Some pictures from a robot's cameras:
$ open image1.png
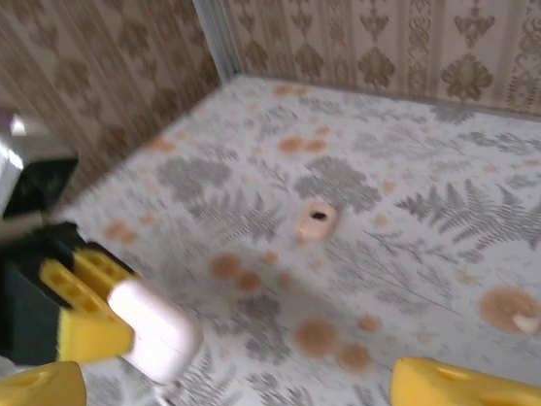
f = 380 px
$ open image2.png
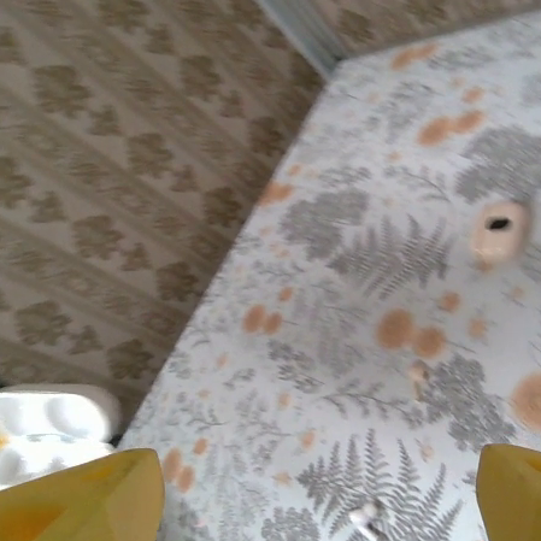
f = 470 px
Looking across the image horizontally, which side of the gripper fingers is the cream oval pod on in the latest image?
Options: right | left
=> right
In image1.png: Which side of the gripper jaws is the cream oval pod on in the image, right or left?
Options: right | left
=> left
